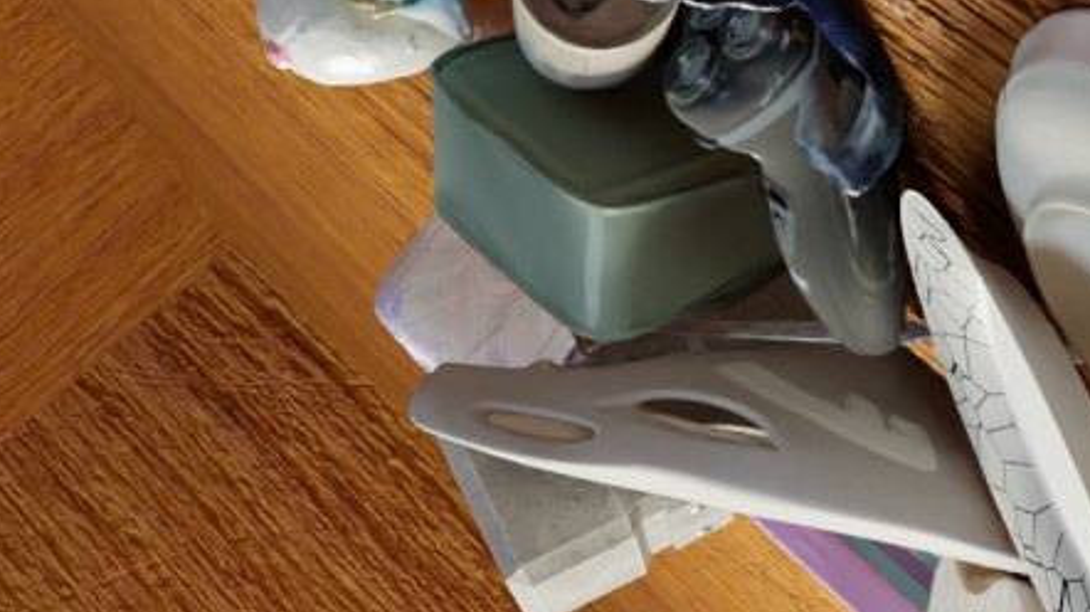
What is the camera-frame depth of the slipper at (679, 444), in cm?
82.8
